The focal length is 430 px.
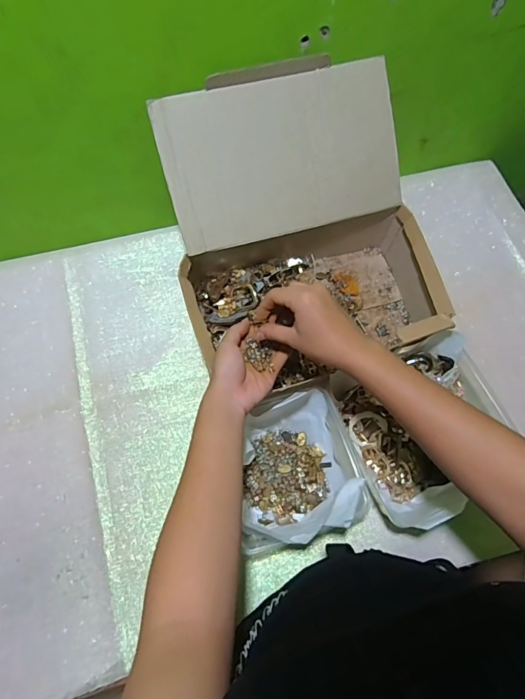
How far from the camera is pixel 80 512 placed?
21.45 inches

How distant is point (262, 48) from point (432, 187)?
0.40 metres

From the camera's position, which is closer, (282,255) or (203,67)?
(203,67)

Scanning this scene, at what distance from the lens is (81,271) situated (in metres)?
0.69

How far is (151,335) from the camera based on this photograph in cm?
64.3

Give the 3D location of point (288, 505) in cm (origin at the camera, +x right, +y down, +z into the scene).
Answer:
(3.2, 19.4, 53.4)

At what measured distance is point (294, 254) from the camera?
2.152ft

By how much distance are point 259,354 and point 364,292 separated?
0.26 m

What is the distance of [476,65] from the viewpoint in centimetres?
60.4

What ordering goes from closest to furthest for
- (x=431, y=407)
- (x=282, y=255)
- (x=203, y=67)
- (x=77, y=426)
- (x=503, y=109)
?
(x=431, y=407), (x=203, y=67), (x=77, y=426), (x=282, y=255), (x=503, y=109)

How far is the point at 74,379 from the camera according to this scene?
61.6cm

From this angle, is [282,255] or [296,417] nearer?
[296,417]

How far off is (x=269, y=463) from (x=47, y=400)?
12.84 inches

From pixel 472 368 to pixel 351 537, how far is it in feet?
0.89

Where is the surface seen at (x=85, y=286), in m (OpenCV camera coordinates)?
(-0.279, -0.099, 0.676)

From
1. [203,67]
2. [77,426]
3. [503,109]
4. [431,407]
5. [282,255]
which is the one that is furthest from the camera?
[503,109]

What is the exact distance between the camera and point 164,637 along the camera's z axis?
292 mm

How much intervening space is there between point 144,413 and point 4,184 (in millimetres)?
368

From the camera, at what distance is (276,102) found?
54.9 centimetres

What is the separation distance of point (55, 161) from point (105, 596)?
550 millimetres

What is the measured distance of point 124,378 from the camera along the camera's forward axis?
2.008ft

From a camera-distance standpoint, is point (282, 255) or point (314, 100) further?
point (282, 255)

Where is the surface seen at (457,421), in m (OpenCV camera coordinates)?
(0.165, 0.061, 0.361)
